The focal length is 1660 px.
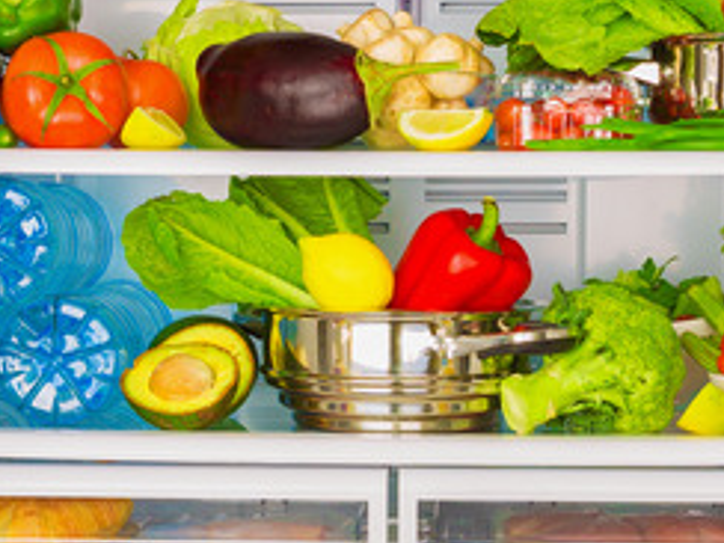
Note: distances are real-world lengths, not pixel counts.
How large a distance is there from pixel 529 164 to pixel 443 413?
13.7 inches

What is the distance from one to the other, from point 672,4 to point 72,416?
983 mm

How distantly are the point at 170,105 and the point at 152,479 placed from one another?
1.75ft

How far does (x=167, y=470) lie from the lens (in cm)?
213

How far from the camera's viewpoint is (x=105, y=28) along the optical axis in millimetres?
2685

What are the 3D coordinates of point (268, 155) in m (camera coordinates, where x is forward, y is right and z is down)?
(2.11, -0.12, -0.15)

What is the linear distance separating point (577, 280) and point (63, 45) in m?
0.92

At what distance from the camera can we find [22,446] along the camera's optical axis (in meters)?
2.13

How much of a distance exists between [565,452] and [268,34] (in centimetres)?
67

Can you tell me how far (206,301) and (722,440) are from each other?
0.74m

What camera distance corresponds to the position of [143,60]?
7.71ft

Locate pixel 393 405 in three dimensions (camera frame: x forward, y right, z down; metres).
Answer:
(2.17, 0.04, 0.18)

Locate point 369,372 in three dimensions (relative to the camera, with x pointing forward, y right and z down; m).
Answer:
(2.17, 0.01, 0.13)

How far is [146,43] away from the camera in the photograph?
255 cm

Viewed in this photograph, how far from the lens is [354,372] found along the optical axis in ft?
7.12

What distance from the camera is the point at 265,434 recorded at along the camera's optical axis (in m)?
2.18

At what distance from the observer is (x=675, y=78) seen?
2182 mm

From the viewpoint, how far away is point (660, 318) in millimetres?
2198
